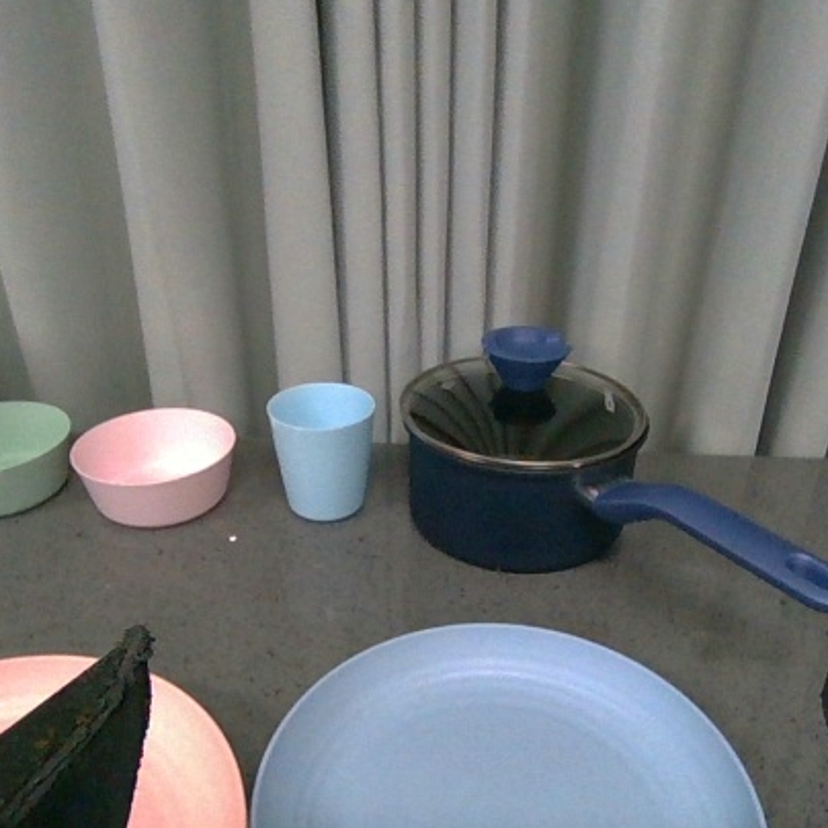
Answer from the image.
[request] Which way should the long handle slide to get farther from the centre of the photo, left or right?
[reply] right
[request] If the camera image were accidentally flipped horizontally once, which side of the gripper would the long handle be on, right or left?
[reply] left
